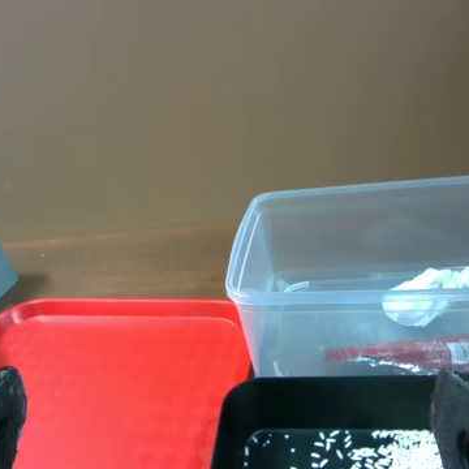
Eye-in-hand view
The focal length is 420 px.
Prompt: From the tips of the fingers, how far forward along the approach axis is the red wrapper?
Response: Around 13.8cm forward.

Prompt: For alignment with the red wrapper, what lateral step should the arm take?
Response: Close to 15.0cm right.

